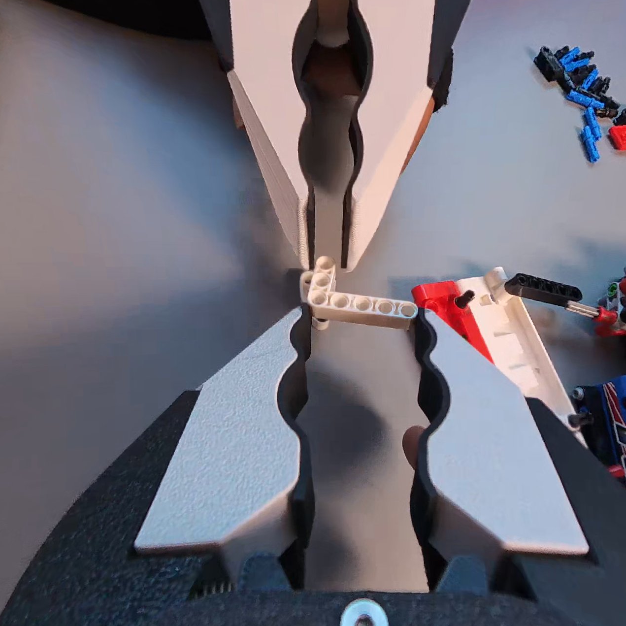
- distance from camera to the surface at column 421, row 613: 4.6 cm
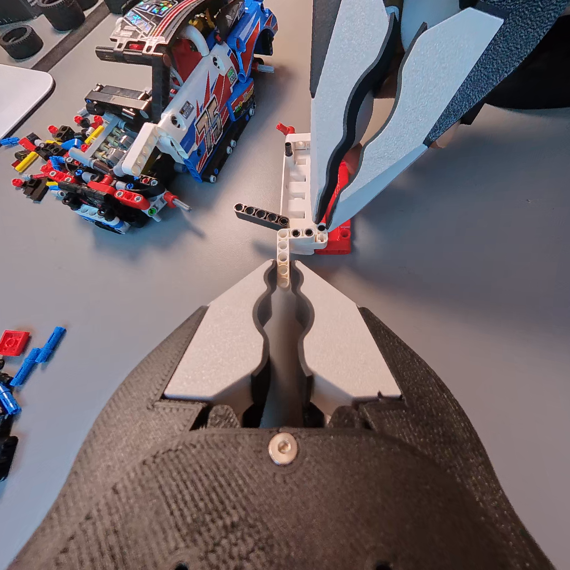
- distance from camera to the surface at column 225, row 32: 17.9 cm
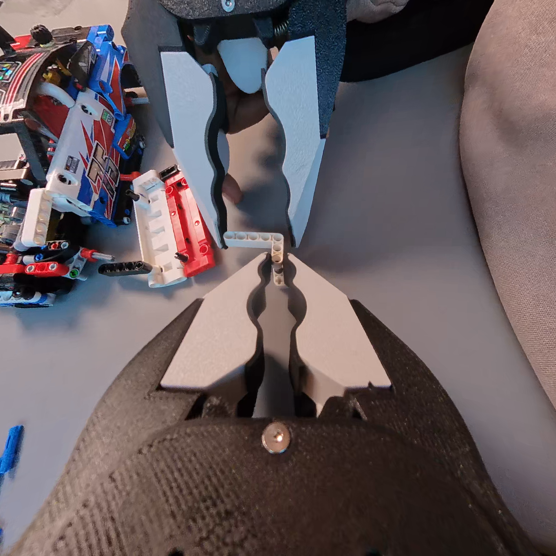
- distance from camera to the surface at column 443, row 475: 4.5 cm
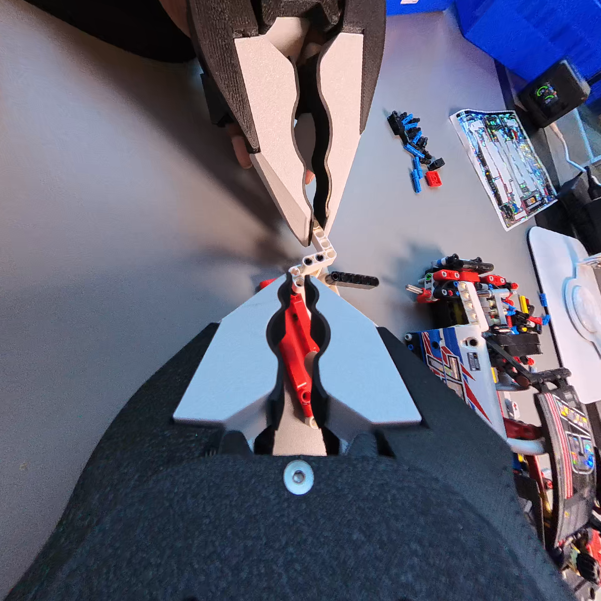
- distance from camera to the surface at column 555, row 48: 40.7 cm
